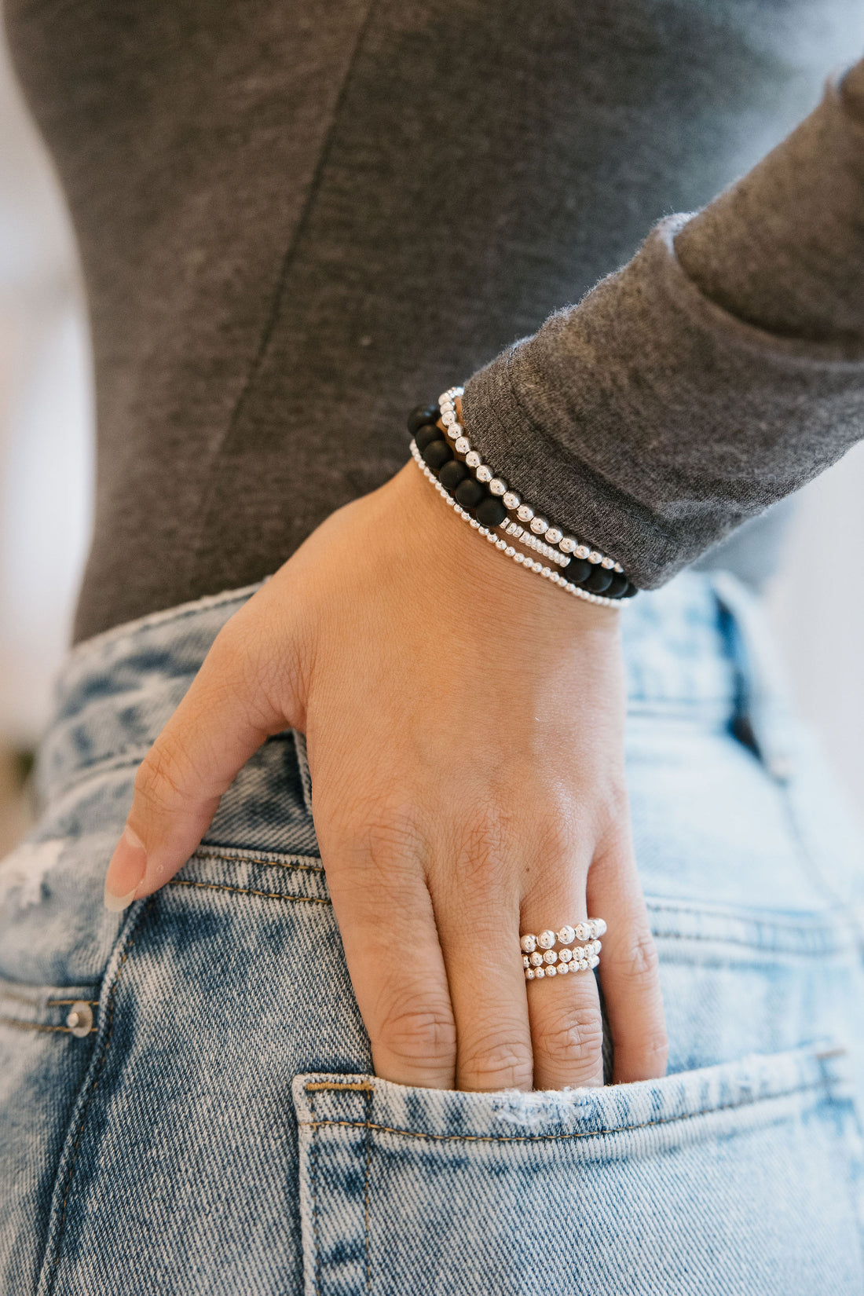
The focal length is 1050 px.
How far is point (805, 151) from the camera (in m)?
0.193
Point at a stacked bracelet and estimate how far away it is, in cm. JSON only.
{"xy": [507, 510], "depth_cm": 23.3}
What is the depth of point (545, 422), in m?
0.221
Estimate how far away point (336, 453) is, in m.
0.279
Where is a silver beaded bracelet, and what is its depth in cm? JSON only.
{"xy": [520, 518], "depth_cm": 23.2}
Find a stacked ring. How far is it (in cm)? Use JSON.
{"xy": [565, 957], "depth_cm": 23.5}
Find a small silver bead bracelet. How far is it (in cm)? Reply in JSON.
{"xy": [504, 546], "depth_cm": 23.5}
